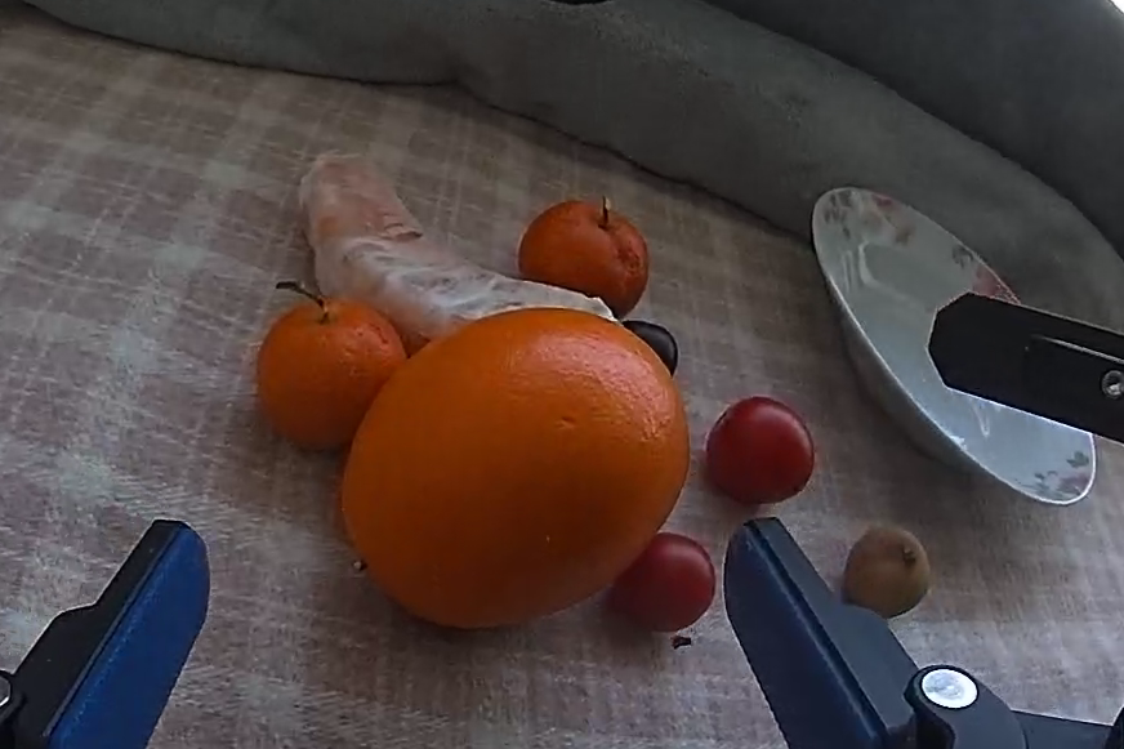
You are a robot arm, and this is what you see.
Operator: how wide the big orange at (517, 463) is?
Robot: Just about 73 mm.
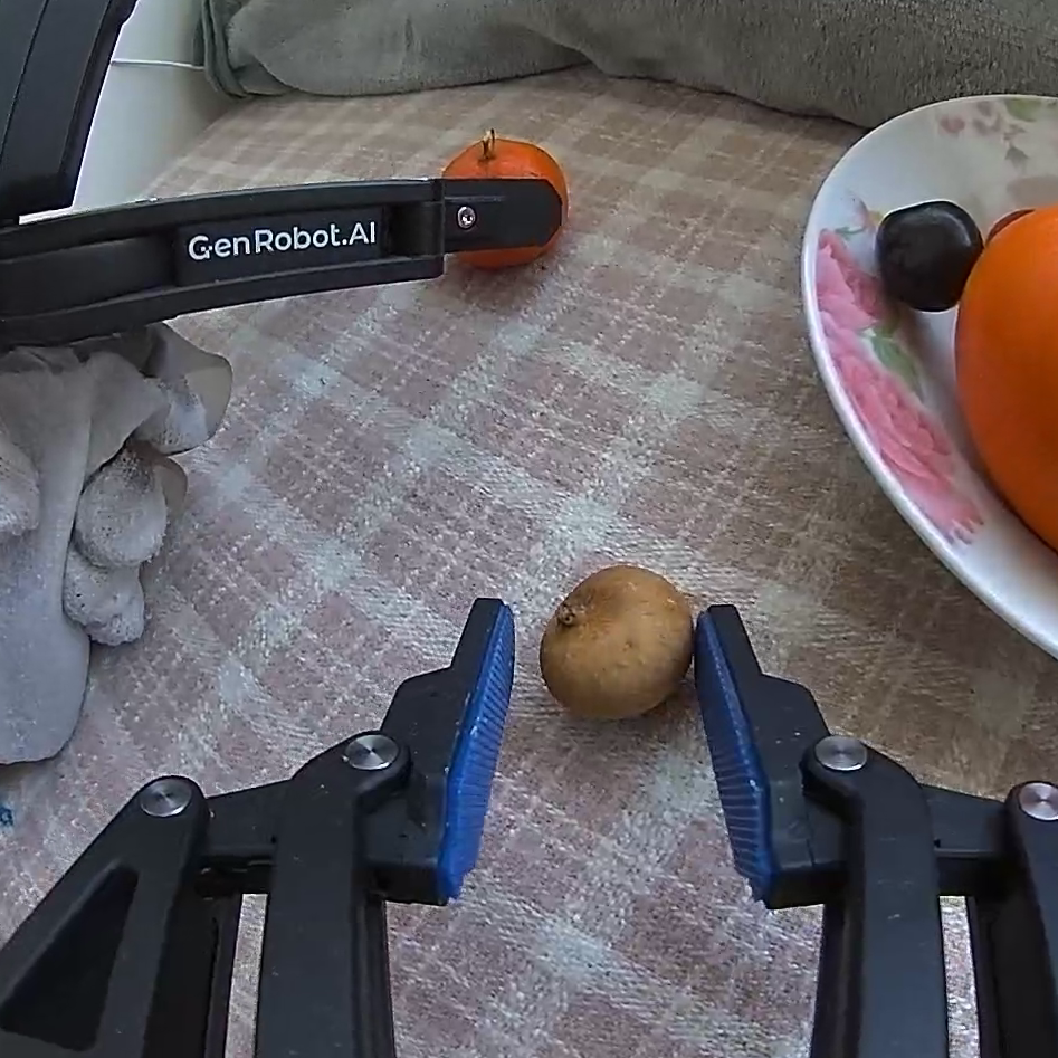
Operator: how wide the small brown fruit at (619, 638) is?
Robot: Just about 28 mm.
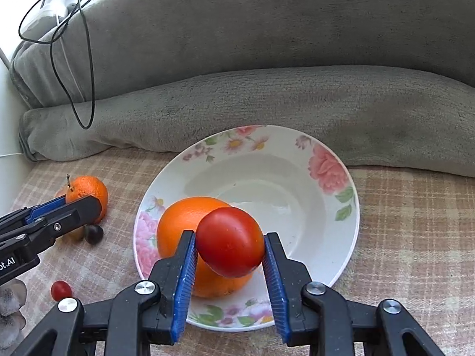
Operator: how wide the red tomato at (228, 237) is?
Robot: Just about 33 mm.
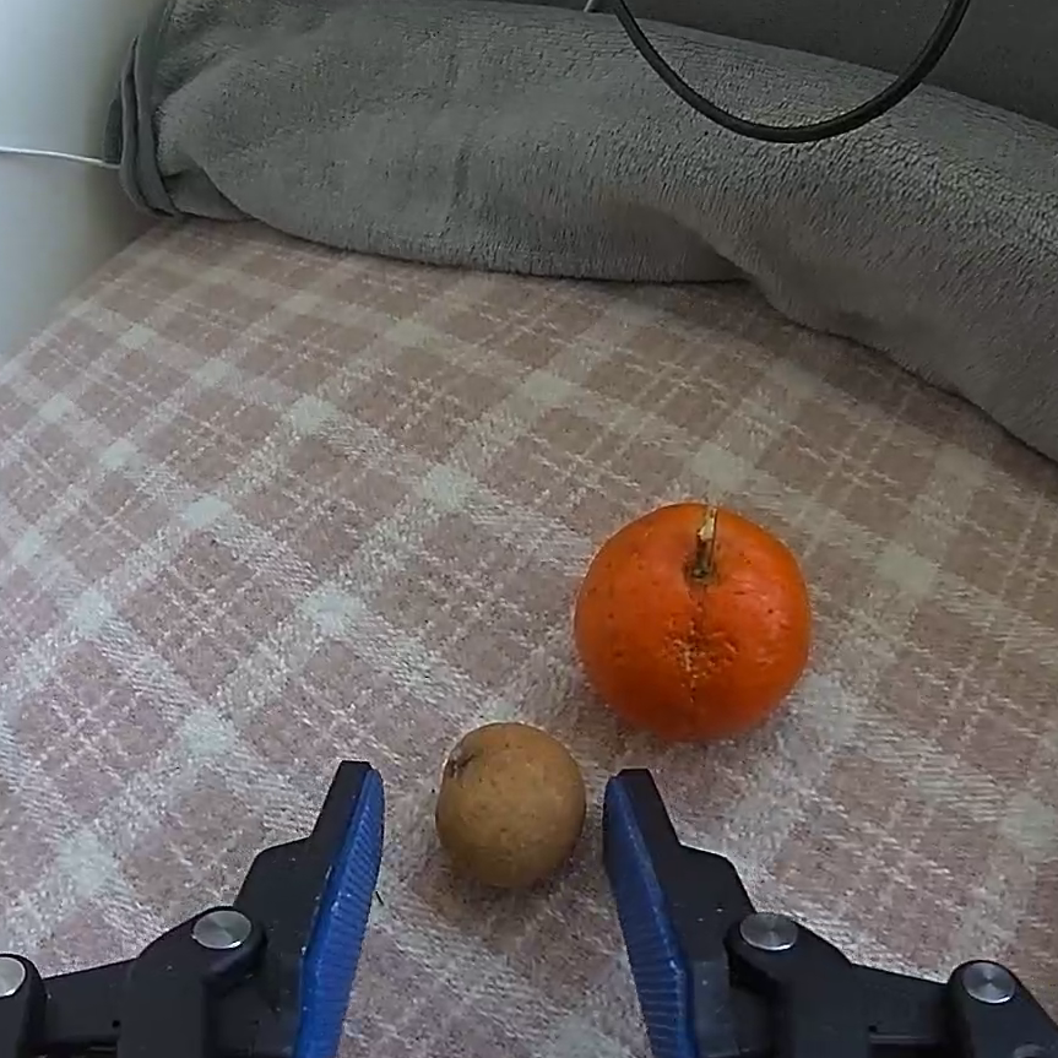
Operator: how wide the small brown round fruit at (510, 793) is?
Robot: Just about 24 mm.
